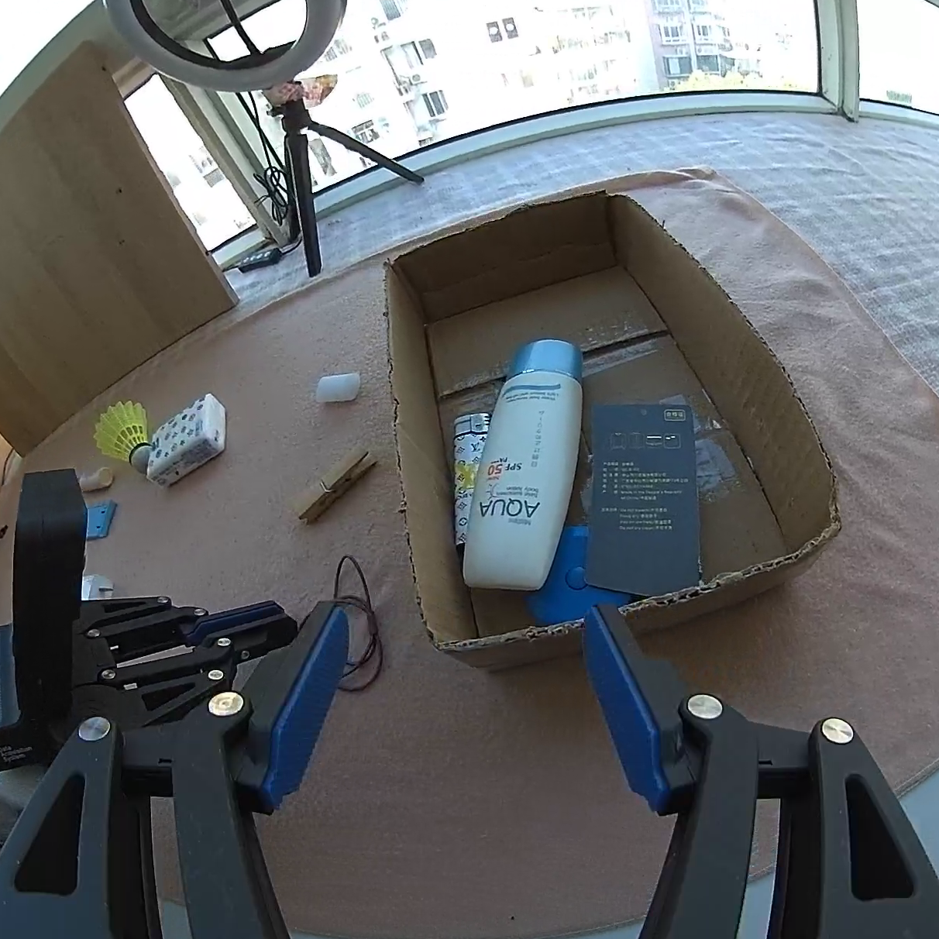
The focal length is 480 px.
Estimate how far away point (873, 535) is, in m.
0.176
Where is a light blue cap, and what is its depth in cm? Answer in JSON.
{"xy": [540, 356], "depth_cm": 25.2}
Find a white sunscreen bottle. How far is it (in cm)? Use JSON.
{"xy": [523, 483], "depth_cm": 20.8}
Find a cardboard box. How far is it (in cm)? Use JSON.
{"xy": [583, 270], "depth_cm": 31.2}
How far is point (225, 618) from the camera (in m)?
0.220
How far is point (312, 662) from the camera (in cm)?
8.9
